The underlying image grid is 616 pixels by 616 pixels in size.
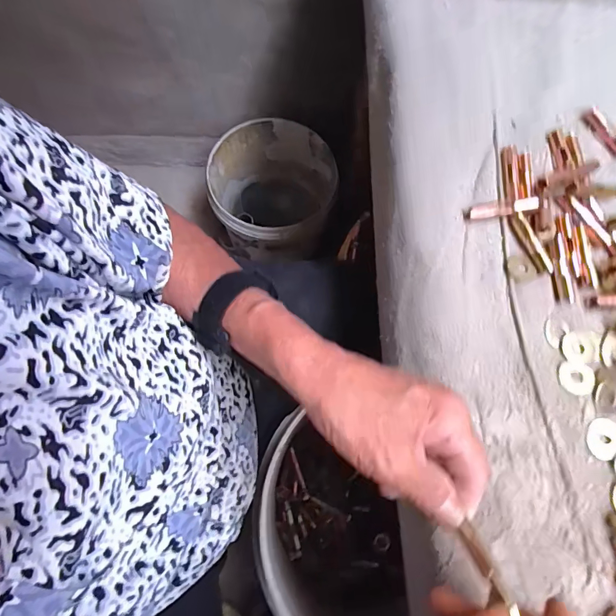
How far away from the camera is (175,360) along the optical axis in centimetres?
26.1

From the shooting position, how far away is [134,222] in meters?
0.248

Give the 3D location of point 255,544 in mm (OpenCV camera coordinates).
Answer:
(-52, 232, 395)

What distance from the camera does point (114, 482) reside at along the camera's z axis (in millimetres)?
201

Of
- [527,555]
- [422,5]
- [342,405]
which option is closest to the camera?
[342,405]

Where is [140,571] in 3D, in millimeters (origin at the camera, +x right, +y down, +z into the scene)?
(-99, 155, 237)

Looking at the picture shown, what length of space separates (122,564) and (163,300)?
158 millimetres

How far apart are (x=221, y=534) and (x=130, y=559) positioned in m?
0.088

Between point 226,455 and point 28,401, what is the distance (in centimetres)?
19.1

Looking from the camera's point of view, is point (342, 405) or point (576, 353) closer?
point (342, 405)

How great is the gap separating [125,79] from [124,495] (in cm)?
75.4

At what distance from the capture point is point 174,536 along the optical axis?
261 mm

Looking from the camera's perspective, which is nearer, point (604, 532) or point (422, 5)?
point (604, 532)

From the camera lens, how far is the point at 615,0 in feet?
1.239

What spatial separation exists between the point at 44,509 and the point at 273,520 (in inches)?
15.59

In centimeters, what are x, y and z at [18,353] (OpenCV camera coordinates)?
(-11.0, 1.7, 15.2)

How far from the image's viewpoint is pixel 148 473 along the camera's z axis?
22.5cm

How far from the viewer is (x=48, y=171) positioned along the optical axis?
183mm

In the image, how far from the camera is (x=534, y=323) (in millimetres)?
280

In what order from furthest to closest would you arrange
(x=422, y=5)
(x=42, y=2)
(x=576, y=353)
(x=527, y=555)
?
(x=42, y=2)
(x=422, y=5)
(x=576, y=353)
(x=527, y=555)

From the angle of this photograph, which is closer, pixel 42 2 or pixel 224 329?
pixel 224 329

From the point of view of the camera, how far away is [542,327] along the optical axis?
0.915ft

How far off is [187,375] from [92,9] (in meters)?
0.661
